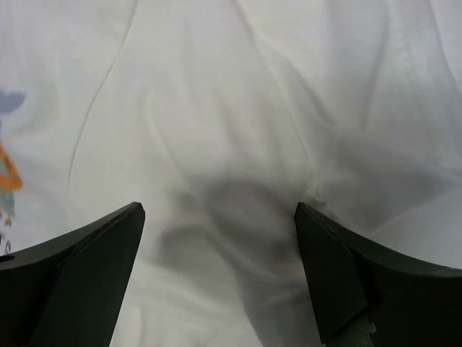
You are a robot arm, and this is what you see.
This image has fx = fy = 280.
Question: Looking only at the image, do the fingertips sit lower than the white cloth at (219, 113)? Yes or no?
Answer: Yes.

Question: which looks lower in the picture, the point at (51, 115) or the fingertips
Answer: The fingertips.

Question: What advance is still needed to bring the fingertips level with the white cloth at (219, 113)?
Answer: 4.4 centimeters.

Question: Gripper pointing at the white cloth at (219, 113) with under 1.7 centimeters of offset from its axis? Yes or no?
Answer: no

